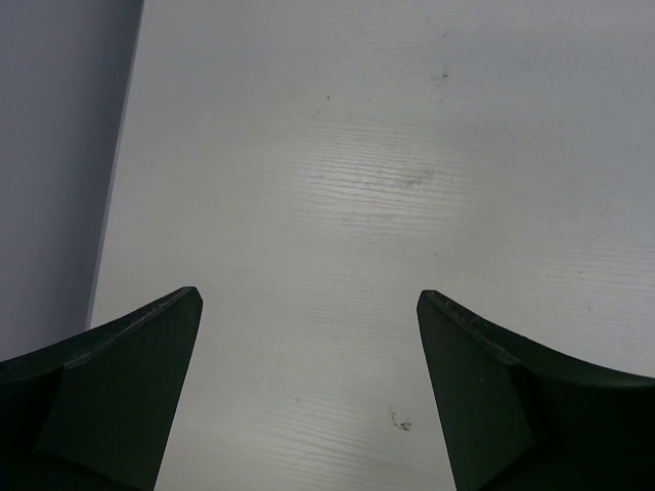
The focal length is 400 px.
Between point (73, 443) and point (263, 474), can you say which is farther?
point (263, 474)

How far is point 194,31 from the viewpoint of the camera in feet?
1.20

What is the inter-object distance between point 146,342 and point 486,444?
8.8cm

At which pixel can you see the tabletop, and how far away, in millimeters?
(358, 153), 323 millimeters

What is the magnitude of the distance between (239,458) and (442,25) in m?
0.39

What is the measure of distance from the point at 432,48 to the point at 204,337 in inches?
11.87

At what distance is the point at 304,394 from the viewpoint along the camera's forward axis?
31.3 cm

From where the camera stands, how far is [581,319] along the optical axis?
0.28 metres

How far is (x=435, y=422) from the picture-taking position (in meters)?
0.29

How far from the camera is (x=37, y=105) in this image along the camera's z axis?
0.34 metres

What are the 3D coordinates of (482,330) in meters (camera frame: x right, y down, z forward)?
(0.040, 0.020, 0.099)

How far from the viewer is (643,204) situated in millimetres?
278

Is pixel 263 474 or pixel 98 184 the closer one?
pixel 263 474

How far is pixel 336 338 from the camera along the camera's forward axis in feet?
1.02

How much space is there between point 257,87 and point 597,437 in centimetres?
35.1

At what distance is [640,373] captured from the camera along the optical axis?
268 mm

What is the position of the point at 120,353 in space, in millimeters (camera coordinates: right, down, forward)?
(-48, 24, 93)
